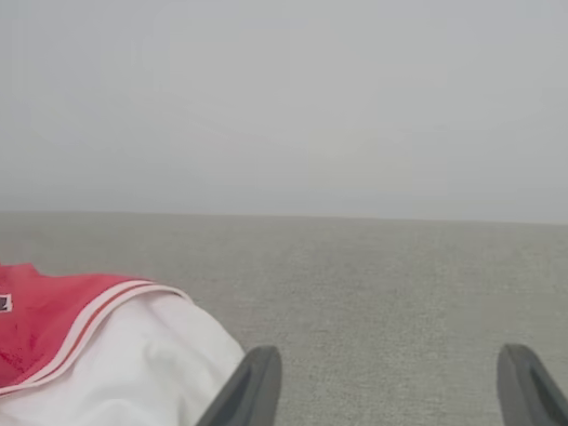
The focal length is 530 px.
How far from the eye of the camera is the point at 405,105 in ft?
1.824

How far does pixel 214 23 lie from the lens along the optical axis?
56.5cm

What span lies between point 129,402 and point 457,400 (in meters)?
0.155

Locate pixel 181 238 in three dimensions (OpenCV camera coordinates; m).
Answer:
(-0.080, 0.022, 0.449)

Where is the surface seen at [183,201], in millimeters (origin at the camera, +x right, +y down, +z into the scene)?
(-117, -12, 674)

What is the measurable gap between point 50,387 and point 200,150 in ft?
1.355

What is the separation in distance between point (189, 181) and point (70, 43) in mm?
181

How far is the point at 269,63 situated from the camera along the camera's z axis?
57.1 cm

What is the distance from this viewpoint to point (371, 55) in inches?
21.29

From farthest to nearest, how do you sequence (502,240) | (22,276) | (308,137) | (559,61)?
1. (308,137)
2. (559,61)
3. (502,240)
4. (22,276)

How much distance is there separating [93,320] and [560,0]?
0.467 m

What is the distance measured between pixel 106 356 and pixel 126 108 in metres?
0.433

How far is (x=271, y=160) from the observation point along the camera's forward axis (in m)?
0.623

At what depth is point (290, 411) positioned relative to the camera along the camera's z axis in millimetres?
268

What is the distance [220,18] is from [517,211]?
0.372 meters

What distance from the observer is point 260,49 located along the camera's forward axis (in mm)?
566

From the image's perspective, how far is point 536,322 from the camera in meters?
0.297

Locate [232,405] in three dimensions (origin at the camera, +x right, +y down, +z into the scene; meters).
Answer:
(-0.009, 0.033, 0.092)

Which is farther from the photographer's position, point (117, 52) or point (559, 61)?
point (117, 52)

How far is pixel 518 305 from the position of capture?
0.314 meters

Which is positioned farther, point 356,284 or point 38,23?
point 38,23

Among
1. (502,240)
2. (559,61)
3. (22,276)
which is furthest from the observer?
(559,61)

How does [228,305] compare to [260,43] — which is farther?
[260,43]
